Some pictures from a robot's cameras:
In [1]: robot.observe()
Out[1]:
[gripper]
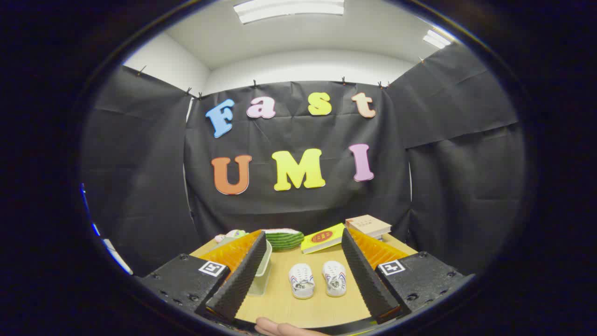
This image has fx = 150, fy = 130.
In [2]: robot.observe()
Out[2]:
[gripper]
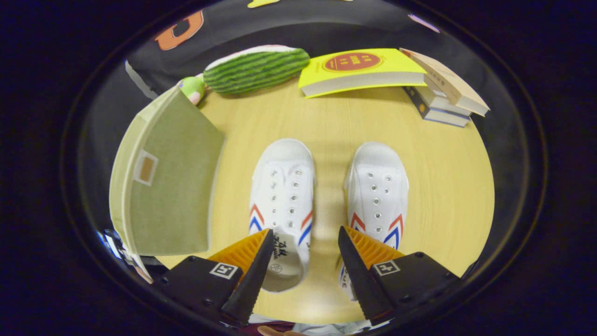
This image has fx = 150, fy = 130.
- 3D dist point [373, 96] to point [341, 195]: 27.0 centimetres
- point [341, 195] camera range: 20.7 centimetres
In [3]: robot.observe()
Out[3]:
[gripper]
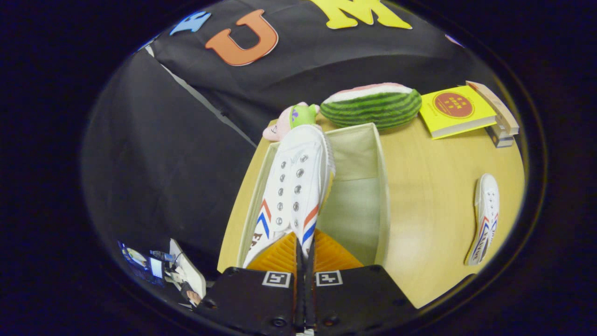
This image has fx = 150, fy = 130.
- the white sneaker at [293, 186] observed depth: 14.1 centimetres
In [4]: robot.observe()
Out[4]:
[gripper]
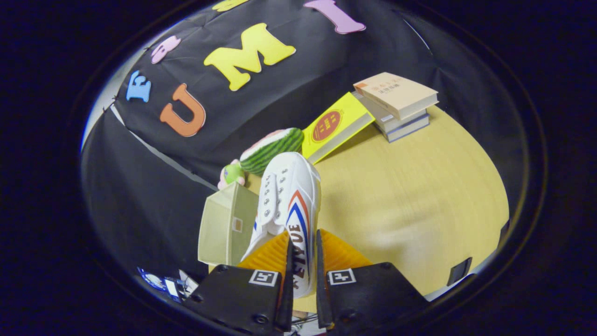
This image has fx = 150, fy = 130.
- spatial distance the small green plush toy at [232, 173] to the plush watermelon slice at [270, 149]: 23.3 centimetres
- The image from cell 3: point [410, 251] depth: 19.1 centimetres
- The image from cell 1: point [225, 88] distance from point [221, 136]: 69.7 centimetres
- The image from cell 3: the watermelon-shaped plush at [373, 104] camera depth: 29.6 centimetres
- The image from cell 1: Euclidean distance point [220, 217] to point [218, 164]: 48.1 centimetres
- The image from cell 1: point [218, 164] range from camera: 106.4 centimetres
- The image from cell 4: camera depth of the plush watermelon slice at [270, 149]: 48.0 centimetres
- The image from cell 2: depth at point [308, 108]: 28.2 centimetres
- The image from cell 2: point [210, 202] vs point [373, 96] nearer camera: point [210, 202]
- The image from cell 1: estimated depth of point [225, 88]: 121.1 centimetres
